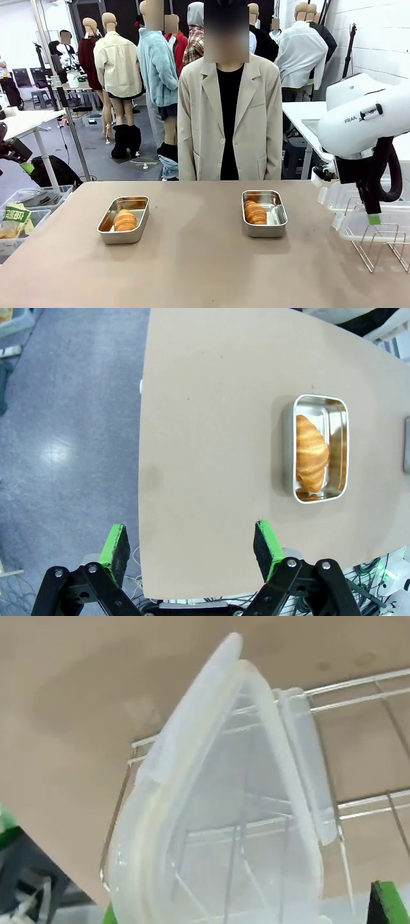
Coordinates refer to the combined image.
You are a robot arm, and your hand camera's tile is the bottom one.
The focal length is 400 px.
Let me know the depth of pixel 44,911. 1.696 meters
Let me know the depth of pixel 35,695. 0.240 meters
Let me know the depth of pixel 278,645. 0.202 meters
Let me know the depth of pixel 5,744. 0.268 meters
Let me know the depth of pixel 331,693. 0.212 meters
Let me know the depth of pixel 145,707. 0.236 meters
